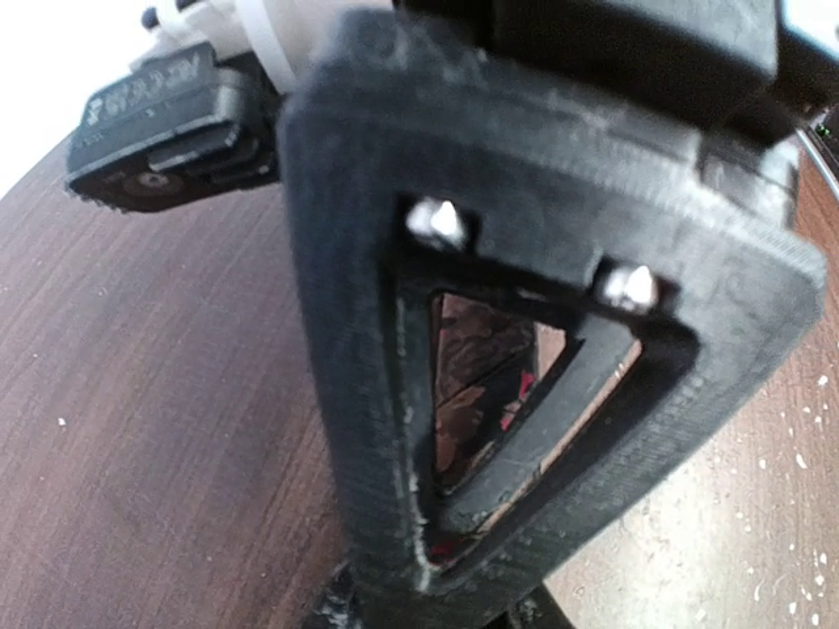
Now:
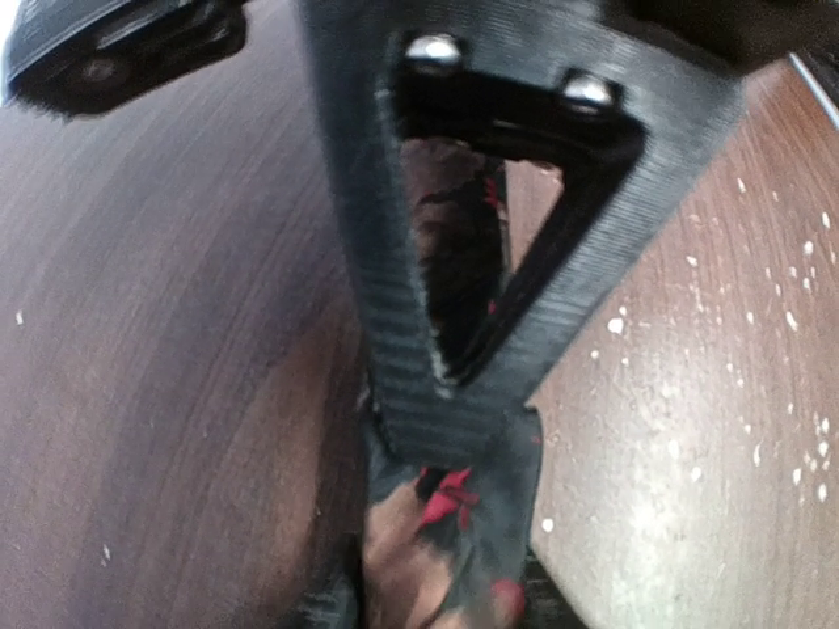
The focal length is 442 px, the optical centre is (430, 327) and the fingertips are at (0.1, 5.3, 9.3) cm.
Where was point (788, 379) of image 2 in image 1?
[792, 520]
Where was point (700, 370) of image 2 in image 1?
[713, 522]
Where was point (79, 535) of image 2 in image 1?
out of view
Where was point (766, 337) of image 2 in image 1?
[775, 482]
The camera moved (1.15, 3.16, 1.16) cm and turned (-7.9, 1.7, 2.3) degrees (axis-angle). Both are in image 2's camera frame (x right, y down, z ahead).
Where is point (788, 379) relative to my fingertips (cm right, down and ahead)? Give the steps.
Same point in image 1: (792, 520)
Lens distortion: too large to triangulate
Depth ≈ 11.4 cm
Right of the camera ≈ 12.0 cm
Down from the camera ≈ 1.7 cm
From the fingertips = (right, down, depth) - fingertips = (12.0, 1.7, 11.4) - (0.1, 5.3, 9.3) = (11.9, -3.6, 2.1) cm
Would the fingertips close on that exact spot? no
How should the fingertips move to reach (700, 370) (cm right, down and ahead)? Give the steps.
Same point in image 1: (713, 522)
Lens distortion: too large to triangulate
Depth ≈ 11.7 cm
Right of the camera ≈ 8.2 cm
Down from the camera ≈ 1.3 cm
From the fingertips = (right, down, depth) - fingertips = (8.2, 1.3, 11.7) - (0.1, 5.3, 9.3) = (8.1, -4.0, 2.4) cm
Would the fingertips close on that exact spot? no
